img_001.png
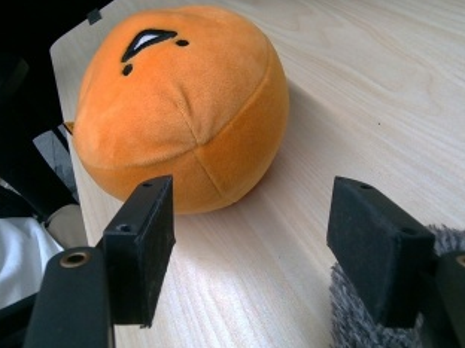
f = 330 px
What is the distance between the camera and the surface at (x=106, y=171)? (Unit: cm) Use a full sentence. In this image, the depth of the surface at (x=106, y=171) is roughly 14.7 cm.
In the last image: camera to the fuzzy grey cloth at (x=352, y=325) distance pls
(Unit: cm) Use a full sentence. From the look of it, the fuzzy grey cloth at (x=352, y=325) is 13.1 cm from the camera.
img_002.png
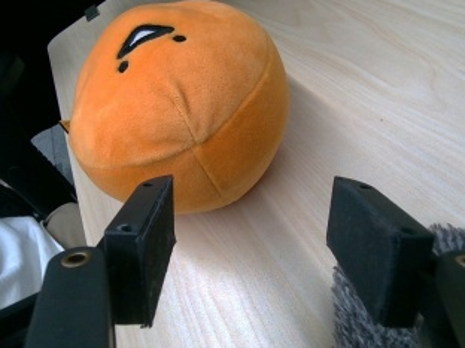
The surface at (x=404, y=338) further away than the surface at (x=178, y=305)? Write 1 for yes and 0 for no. 0
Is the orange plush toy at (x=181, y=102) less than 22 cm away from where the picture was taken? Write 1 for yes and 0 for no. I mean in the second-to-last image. 1
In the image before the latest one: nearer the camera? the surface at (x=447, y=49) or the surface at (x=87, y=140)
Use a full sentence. Between the surface at (x=87, y=140) and the surface at (x=447, y=49), the nearer to the camera turns out to be the surface at (x=87, y=140).
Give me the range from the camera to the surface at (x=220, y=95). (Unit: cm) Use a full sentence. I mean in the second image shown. Seen from the camera, the surface at (x=220, y=95) lies at a depth of 13.2 cm.
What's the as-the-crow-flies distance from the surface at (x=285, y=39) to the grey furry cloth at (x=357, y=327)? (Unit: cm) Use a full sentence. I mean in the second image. Between the surface at (x=285, y=39) and the grey furry cloth at (x=357, y=327), the distance is 22.8 cm.
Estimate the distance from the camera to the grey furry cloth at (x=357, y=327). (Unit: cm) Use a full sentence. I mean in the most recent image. Seen from the camera, the grey furry cloth at (x=357, y=327) lies at a depth of 12.8 cm.
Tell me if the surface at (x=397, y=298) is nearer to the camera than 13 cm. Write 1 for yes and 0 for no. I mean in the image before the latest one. 1
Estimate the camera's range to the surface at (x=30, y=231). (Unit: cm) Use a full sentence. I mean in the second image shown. The camera sees the surface at (x=30, y=231) at a depth of 35.0 cm.
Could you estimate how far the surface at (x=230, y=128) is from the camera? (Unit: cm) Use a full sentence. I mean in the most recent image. Seen from the camera, the surface at (x=230, y=128) lies at a depth of 13.6 cm.
